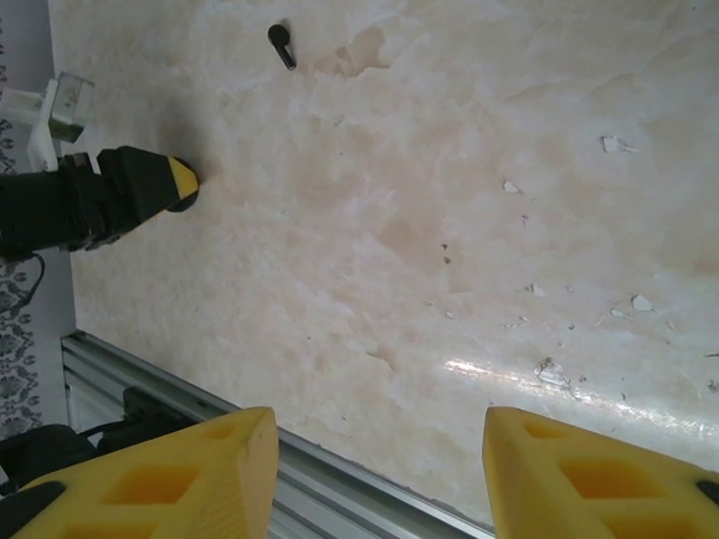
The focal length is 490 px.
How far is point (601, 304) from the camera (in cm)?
22.9
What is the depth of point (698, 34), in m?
0.194
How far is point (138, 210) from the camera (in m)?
0.371
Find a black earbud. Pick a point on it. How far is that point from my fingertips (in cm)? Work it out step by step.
Where the fingertips would meet: pixel (381, 430), depth ≈ 9.3 cm
Black earbud: pixel (280, 36), depth ≈ 33.5 cm
Forward = object depth - fingertip depth = 33.5 - 9.3 = 24.2 cm
Right of the fingertips ≈ -6.8 cm
Down from the fingertips ≈ -17.9 cm
Total distance = √(forward² + right² + down²) = √(24.2² + (-6.8)² + (-17.9)²) = 30.9 cm
